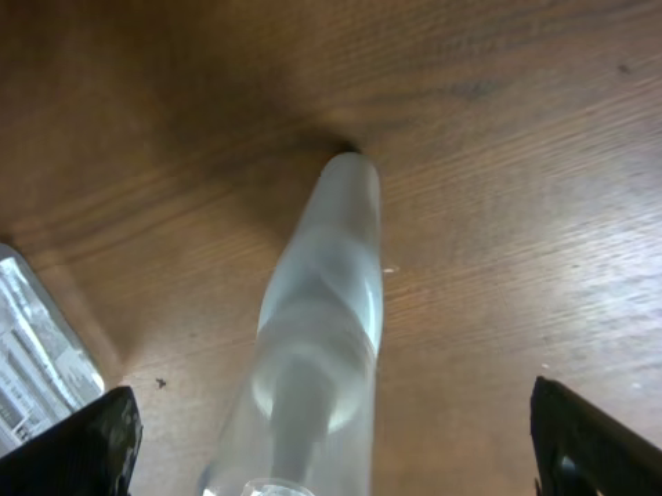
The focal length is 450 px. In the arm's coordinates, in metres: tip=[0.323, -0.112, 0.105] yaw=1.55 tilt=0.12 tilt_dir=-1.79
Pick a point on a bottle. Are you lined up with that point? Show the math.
Bottle: pixel (295, 448)
Spot straight below the gripper: (315, 412)
Gap right in the image ≈ -0.002 m
Gap up in the image ≈ 0.005 m (as if seen from straight overhead; perspective puts the point's pixel below the landing spot)
Image right, in the arm's axes = (cos(yaw), sin(yaw)) = (cos(1.55), sin(1.55)) = (0.021, 1.000)
Image up, in the arm's axes = (-sin(yaw), cos(yaw)) = (-1.000, 0.021)
Move = gap right × image right + gap up × image up = -0.002 × (0.021, 1.000) + 0.005 × (-1.000, 0.021) = (-0.005, -0.002) m
New position = tip + move = (0.323, -0.112) + (-0.005, -0.002) = (0.318, -0.114) m
Length of the move = √((-0.005)² + (-0.002)²) = 0.005 m
Lined up (within 0.02 m)? 0.005 < 0.02, so yes
